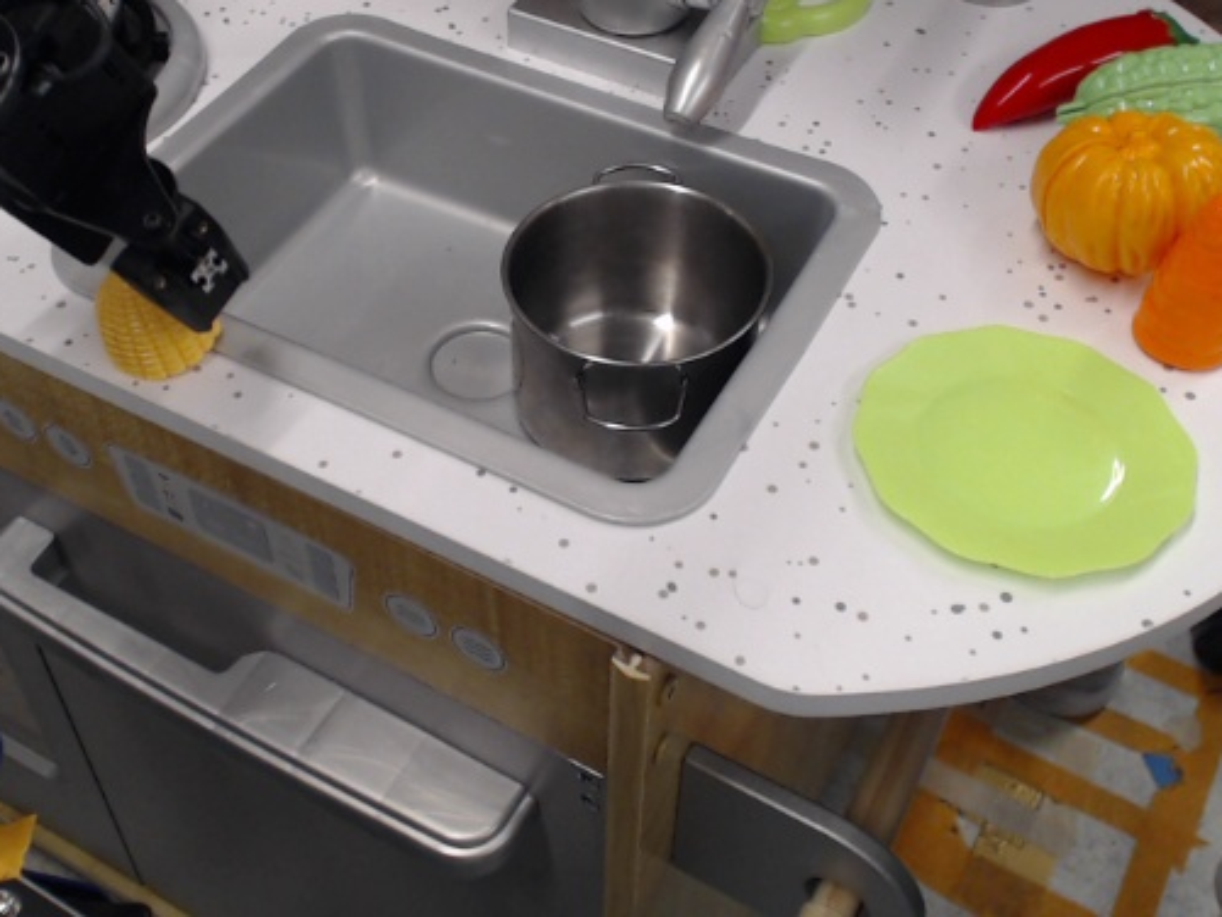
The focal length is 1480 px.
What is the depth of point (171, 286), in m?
0.42
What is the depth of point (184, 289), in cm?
42.8
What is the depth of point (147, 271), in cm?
41.3
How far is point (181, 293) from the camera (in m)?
0.43
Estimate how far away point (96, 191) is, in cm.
41.1
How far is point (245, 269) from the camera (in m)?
0.46
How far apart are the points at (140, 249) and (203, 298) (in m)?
0.04
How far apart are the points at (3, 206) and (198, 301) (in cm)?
6.6
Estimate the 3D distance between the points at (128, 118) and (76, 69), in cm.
2.5
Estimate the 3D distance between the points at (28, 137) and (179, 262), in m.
0.05
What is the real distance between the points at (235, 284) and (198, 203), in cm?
4.7
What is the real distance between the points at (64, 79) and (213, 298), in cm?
8.7
